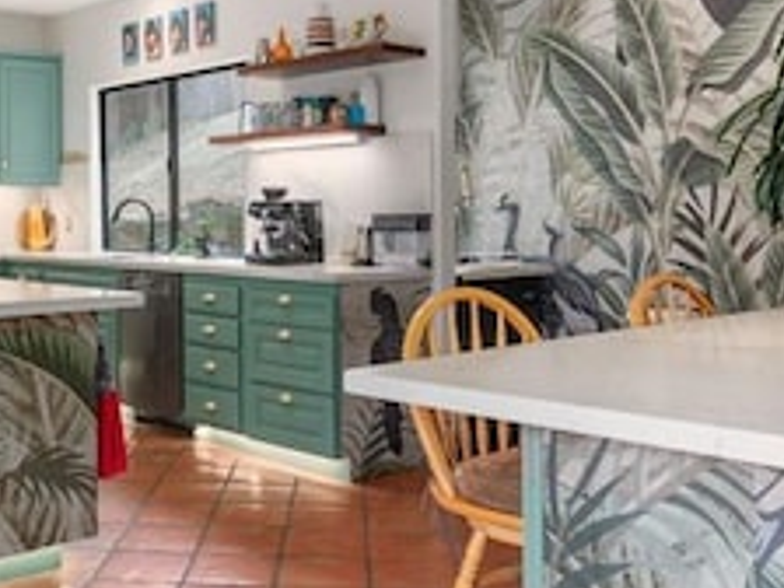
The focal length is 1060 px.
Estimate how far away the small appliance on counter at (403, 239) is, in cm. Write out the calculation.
Opposite edges: (366, 239), (432, 239)
Actual span ≈ 30.5 cm
Apparent span = 432 − 366 = 66 px
Depth = focal length × actual span / apparent span = 1060 × 30.5 / 66 = 489.8 cm
